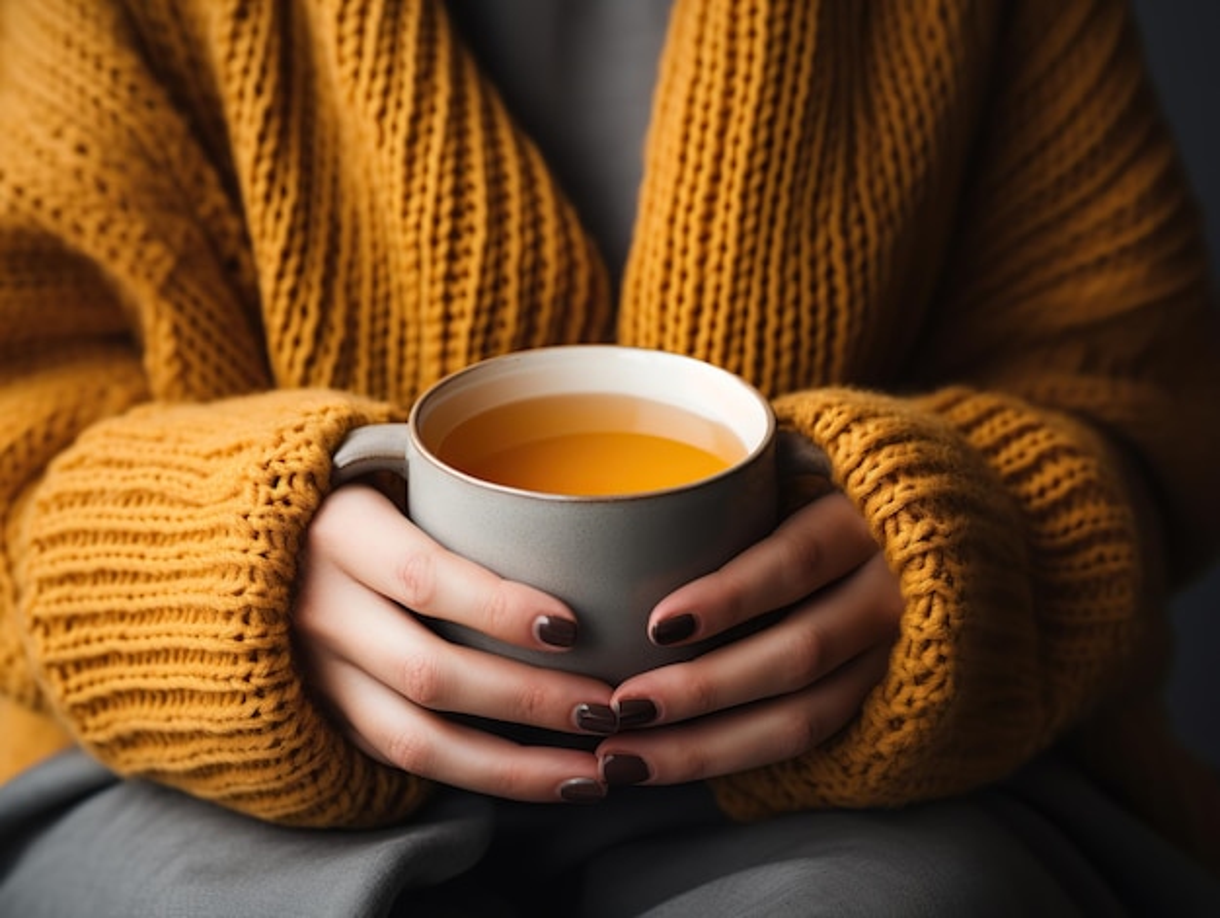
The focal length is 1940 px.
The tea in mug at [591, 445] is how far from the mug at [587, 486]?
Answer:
About 2.3 cm
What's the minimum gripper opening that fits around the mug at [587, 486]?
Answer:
About 8.5 cm
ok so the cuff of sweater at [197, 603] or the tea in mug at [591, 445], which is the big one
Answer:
The cuff of sweater
